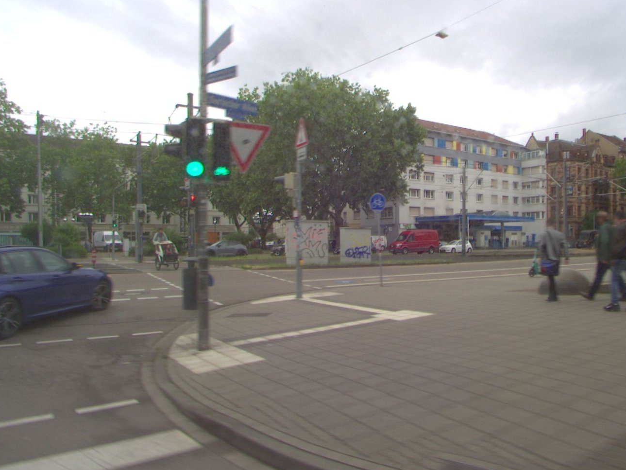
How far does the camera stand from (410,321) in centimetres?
839

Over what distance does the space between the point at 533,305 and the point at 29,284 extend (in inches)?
369

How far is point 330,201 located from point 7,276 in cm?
5477

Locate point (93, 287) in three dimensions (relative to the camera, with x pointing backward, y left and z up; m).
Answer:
(-11.01, 4.78, -1.11)

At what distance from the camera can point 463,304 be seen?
9993 millimetres

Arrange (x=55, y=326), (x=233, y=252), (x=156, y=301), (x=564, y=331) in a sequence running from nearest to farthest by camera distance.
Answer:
(x=564, y=331) < (x=55, y=326) < (x=156, y=301) < (x=233, y=252)

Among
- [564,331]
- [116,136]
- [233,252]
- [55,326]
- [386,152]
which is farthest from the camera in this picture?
[116,136]

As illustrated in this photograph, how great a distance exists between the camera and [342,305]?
10.9 metres

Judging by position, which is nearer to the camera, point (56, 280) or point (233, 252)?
point (56, 280)

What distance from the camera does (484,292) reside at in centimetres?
1271

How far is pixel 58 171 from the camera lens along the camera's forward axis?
75019mm

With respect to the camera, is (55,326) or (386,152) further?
(386,152)

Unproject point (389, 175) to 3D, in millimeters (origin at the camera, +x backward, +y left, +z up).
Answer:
(-53424, -8771, 6458)

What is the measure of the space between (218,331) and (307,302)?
11.8 feet

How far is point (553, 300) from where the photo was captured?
9428 mm

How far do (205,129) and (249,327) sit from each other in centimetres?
358

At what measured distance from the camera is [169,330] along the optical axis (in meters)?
8.96

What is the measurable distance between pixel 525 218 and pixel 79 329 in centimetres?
7472

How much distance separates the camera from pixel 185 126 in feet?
22.6

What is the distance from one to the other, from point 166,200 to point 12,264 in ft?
246

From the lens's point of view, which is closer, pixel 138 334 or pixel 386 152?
pixel 138 334

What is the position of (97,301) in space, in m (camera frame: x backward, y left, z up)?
(-10.95, 4.68, -1.40)

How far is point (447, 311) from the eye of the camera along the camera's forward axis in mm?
9195
